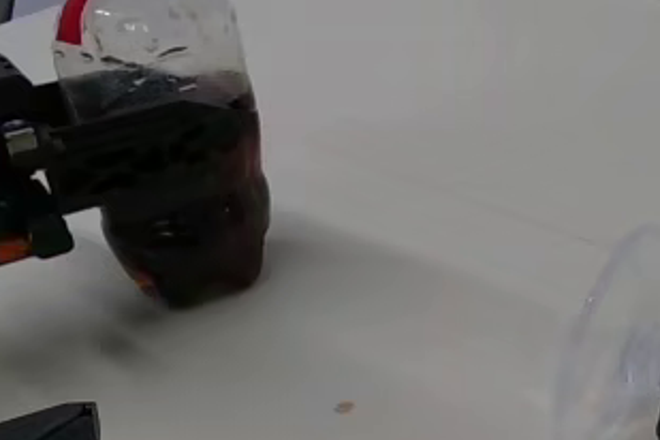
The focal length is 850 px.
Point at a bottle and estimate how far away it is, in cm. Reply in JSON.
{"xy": [150, 69], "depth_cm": 27.4}
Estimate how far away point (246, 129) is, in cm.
29.6
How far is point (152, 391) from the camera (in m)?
0.284
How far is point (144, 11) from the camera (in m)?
0.272
